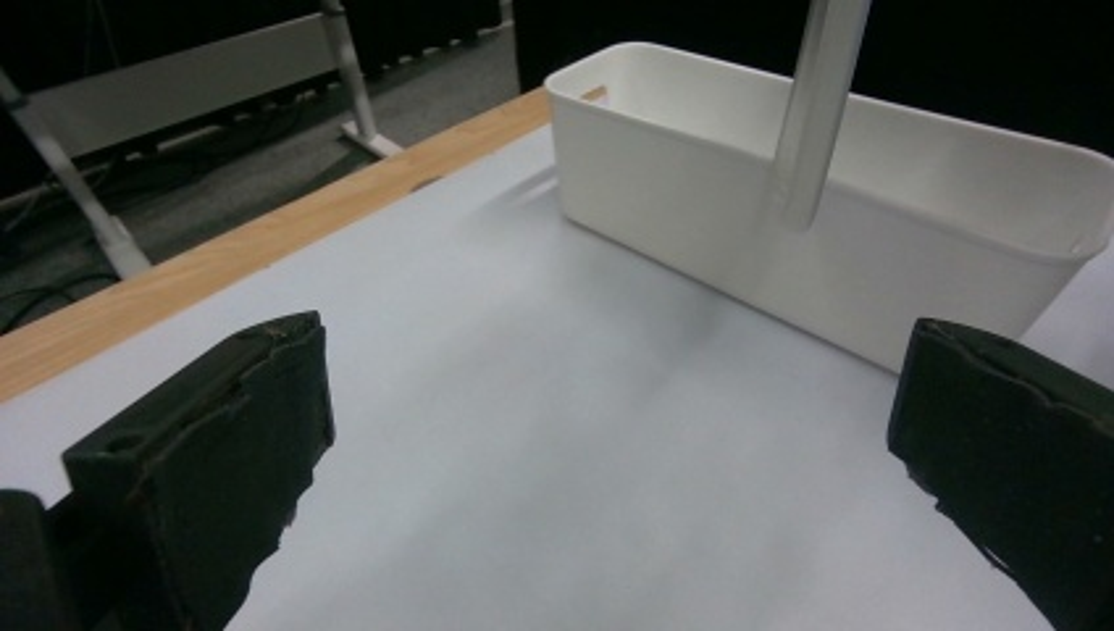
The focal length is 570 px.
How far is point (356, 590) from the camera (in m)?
0.225
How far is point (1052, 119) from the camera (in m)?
0.631
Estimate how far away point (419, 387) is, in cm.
29.8
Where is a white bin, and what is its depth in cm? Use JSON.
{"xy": [968, 240], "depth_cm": 22.4}
